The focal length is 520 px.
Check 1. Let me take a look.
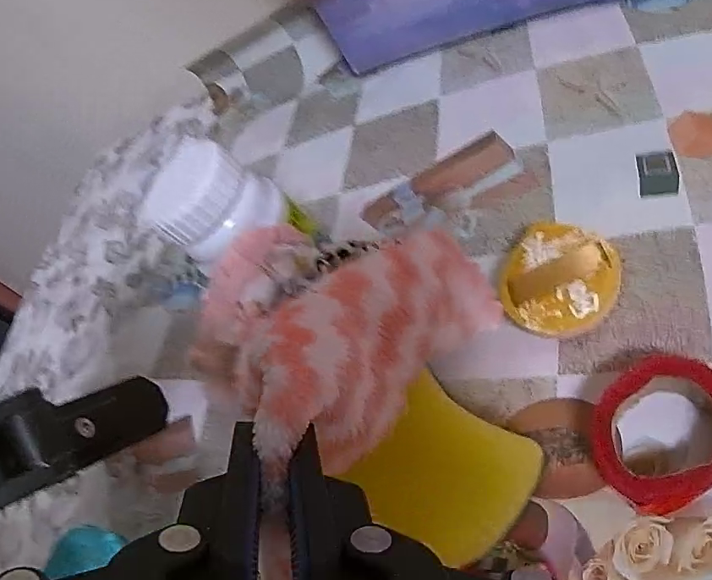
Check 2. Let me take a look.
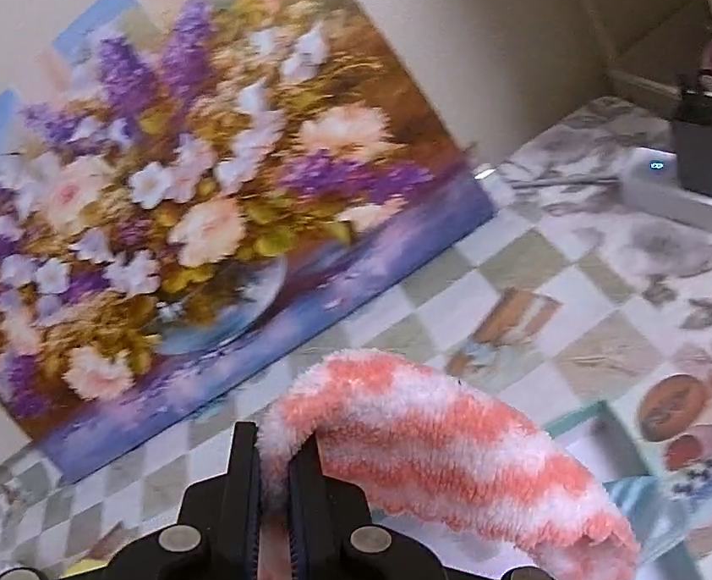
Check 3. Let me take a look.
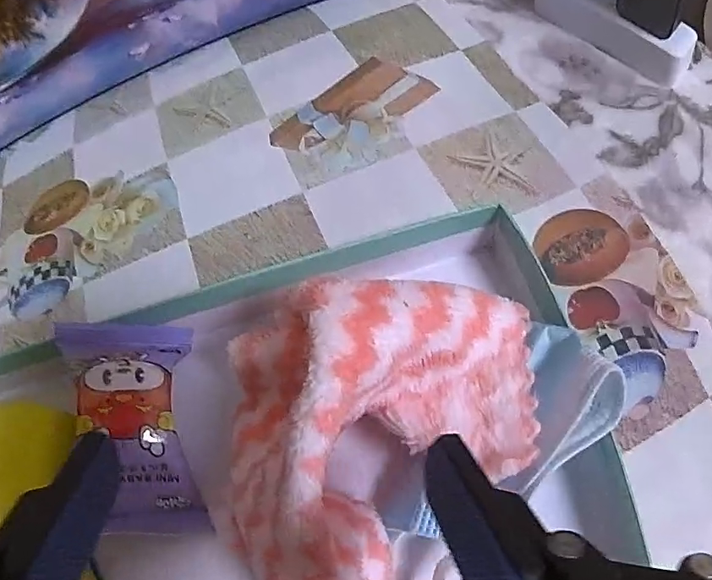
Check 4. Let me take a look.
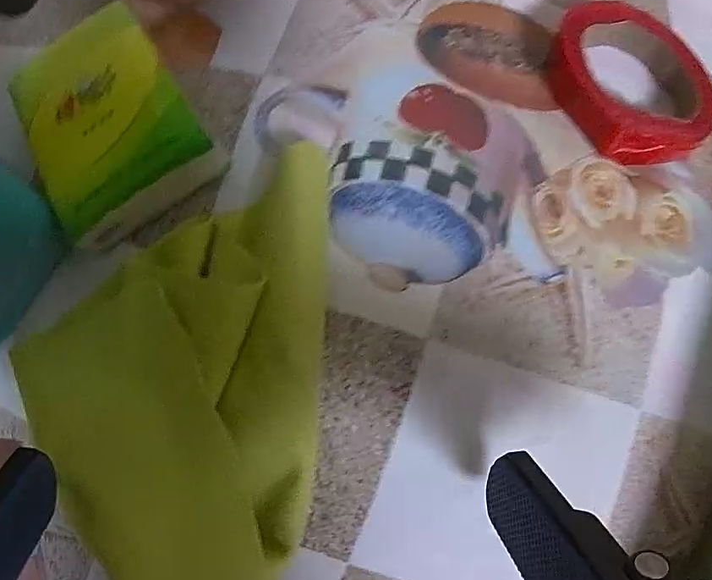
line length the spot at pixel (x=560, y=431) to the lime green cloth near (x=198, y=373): 9.4 cm.
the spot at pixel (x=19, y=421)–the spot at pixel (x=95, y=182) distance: 7.7 cm.
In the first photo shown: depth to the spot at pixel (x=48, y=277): 55.0 cm.
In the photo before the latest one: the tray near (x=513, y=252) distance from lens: 21.5 cm.
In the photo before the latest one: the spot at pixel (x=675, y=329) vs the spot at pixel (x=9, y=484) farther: The spot at pixel (x=675, y=329).
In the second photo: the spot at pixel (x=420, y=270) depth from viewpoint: 50.1 cm.
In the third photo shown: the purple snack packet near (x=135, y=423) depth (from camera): 18.2 cm.
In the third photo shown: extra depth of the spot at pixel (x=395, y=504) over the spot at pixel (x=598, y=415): 2.6 cm.
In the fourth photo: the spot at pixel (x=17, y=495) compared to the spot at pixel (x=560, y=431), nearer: The spot at pixel (x=17, y=495).
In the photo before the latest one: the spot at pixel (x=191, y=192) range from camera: 28.1 cm.
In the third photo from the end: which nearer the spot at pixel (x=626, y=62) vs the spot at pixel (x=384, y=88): The spot at pixel (x=384, y=88).
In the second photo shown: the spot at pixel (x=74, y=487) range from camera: 55.0 cm.
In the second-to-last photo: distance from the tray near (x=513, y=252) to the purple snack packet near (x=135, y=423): 16.8 cm.
